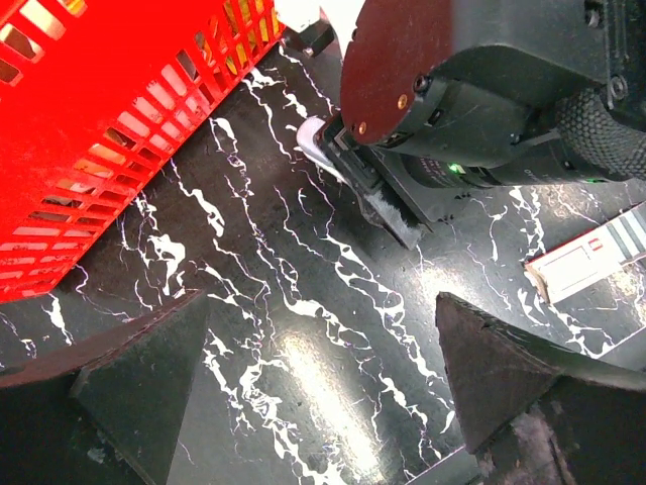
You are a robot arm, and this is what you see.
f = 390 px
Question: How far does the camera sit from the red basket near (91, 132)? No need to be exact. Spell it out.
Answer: Twenty-six centimetres.

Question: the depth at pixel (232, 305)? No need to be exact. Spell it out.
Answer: Thirty-six centimetres.

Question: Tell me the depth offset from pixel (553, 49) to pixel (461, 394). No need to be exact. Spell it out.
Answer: Two centimetres.

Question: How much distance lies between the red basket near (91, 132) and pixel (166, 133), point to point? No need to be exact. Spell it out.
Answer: Eight centimetres.

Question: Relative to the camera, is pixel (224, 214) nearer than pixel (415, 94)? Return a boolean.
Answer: False

